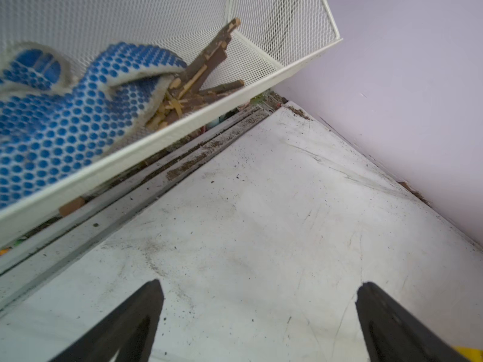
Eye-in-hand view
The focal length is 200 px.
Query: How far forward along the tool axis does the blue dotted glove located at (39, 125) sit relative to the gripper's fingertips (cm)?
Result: 3.2 centimeters
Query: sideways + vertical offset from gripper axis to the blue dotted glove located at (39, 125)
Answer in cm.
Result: left by 10.3 centimeters / up by 6.6 centimeters
